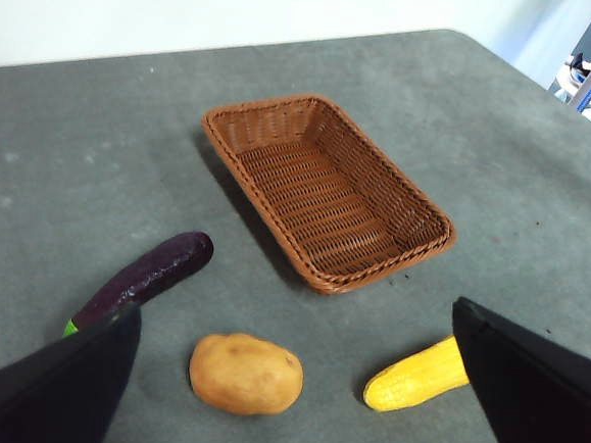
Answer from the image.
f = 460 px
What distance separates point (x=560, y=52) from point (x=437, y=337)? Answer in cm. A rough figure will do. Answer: The actual distance between point (x=560, y=52) and point (x=437, y=337) is close to 133 cm.
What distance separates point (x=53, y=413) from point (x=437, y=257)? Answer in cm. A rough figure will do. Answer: The actual distance between point (x=53, y=413) and point (x=437, y=257) is close to 52 cm.
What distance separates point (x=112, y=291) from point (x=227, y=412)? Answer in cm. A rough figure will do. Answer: The actual distance between point (x=112, y=291) and point (x=227, y=412) is close to 14 cm.
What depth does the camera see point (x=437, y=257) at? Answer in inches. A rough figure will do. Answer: Point (x=437, y=257) appears at a camera distance of 22 in.
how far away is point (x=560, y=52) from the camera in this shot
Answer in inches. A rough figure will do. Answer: Relative to the camera, point (x=560, y=52) sits at a depth of 56 in.
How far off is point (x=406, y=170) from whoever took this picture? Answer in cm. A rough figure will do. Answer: In camera coordinates, point (x=406, y=170) has a depth of 67 cm.
